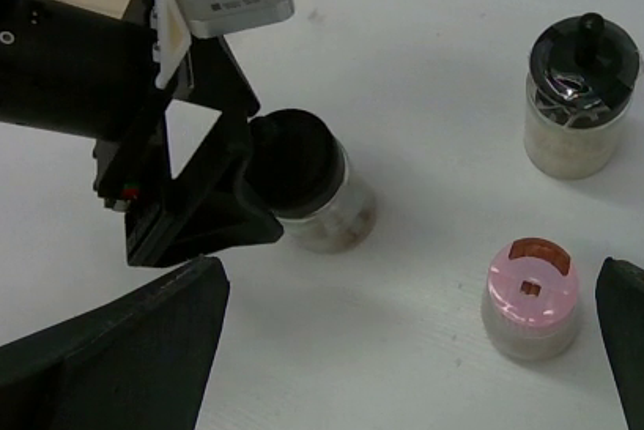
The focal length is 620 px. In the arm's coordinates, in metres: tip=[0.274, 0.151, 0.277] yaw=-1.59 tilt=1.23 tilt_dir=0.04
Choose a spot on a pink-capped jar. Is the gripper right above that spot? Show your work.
Pink-capped jar: at (536, 300)
Where the gripper would land: (479, 367)
Offset right in the image ≈ 0.036 m
Offset up in the image ≈ 0.024 m
Image right, in the arm's axes = (cos(yaw), sin(yaw)) = (cos(-1.59), sin(-1.59)) = (-0.019, -1.000)
Image up, in the arm's axes = (-sin(yaw), cos(yaw)) = (1.000, -0.019)
Move = offset right * image right + offset up * image up = 0.036 * (-0.019, -1.000) + 0.024 * (1.000, -0.019) = (0.023, -0.036) m
New position = tip + move = (0.274, 0.151) + (0.023, -0.036) = (0.297, 0.115) m
Length of the move = sqrt(0.023^2 + (-0.036)^2) = 0.043 m
Lined up (within 0.02 m)? 0.043 >= 0.02, so no
